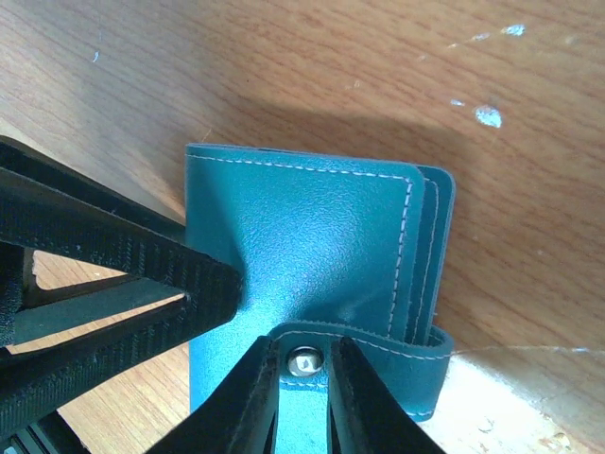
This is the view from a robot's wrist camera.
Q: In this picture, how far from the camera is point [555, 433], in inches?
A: approx. 3.6 inches
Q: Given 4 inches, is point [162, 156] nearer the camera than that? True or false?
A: false
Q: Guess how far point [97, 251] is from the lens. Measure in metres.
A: approx. 0.080 metres
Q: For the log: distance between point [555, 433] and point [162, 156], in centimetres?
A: approx. 14.8 centimetres
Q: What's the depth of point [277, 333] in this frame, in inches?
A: approx. 3.8 inches
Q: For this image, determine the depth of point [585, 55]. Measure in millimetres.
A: approx. 74 millimetres
